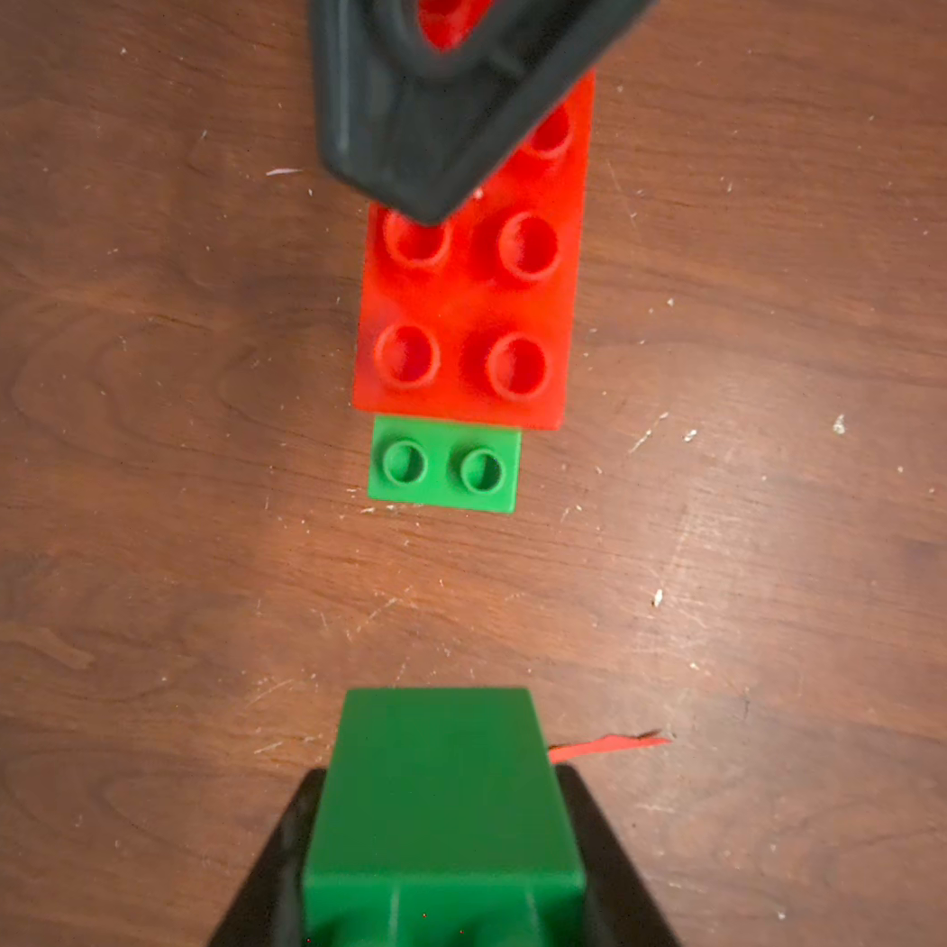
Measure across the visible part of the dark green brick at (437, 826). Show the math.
Actual span ≈ 2.9 cm
Edges: (315, 826), (569, 826)
Span in pixels = 569 − 315 = 254 px
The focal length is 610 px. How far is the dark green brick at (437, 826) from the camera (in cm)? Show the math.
Distance from the camera = focal length × actual span / span in pixels = 610 × 2.9 / 254 = 7.0 cm
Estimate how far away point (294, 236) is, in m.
0.224
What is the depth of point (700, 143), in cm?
22.5
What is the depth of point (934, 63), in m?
0.226
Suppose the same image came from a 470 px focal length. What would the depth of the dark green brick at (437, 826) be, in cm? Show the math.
Distance from the camera = focal length × actual span / span in pixels = 470 × 2.9 / 254 = 5.4 cm
